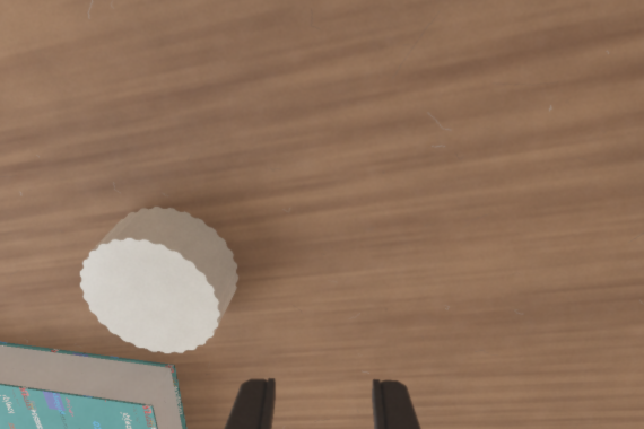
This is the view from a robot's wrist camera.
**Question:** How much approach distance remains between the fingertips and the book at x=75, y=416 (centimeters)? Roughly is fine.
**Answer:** 8

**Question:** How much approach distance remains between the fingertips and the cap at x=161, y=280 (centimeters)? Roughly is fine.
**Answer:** 7

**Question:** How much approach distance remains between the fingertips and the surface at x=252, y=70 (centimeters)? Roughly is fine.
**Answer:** 8

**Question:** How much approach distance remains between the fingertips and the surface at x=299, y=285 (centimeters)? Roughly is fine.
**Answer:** 9

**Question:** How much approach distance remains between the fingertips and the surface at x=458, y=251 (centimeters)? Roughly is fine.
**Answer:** 8

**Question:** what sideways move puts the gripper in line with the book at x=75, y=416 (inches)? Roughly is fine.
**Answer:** left: 4

